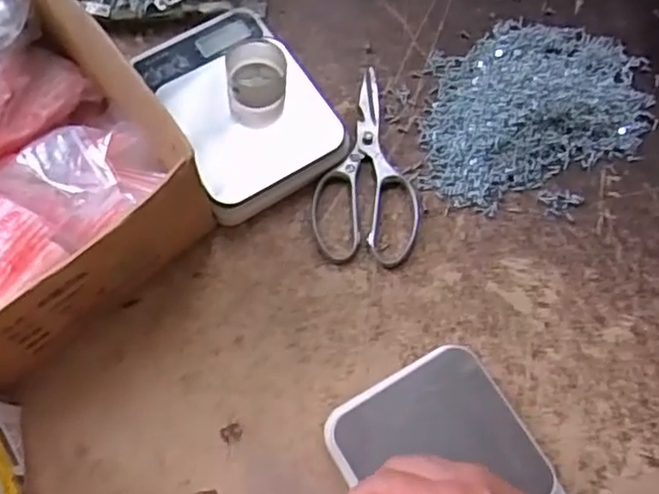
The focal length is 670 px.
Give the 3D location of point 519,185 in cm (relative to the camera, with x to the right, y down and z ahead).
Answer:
(18.3, -5.9, 64.5)

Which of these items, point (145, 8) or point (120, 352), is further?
point (145, 8)

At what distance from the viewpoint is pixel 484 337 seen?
0.592m

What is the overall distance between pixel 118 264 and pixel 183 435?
0.500ft

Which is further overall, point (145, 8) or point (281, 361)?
point (145, 8)

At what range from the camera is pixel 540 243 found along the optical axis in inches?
24.70

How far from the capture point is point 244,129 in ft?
2.058

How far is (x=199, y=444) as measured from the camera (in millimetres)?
544

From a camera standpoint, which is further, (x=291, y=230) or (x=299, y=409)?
(x=291, y=230)

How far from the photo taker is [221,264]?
59.7 centimetres

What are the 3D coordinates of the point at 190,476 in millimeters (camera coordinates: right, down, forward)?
(-112, 185, 536)

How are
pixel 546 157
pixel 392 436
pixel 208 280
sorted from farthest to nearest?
pixel 546 157, pixel 208 280, pixel 392 436

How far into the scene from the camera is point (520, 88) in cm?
64.9

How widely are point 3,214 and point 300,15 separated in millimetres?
360

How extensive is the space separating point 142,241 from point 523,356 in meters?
0.338

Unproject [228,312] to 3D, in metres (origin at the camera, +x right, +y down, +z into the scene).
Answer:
(-0.088, 0.058, 0.584)

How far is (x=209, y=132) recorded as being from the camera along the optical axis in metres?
0.620

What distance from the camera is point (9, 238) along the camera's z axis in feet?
1.718

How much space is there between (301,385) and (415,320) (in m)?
0.115

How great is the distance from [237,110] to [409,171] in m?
0.174

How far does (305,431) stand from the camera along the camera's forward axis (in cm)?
55.0

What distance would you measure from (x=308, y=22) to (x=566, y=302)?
1.252ft

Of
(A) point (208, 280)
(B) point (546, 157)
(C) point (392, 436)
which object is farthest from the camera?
(B) point (546, 157)
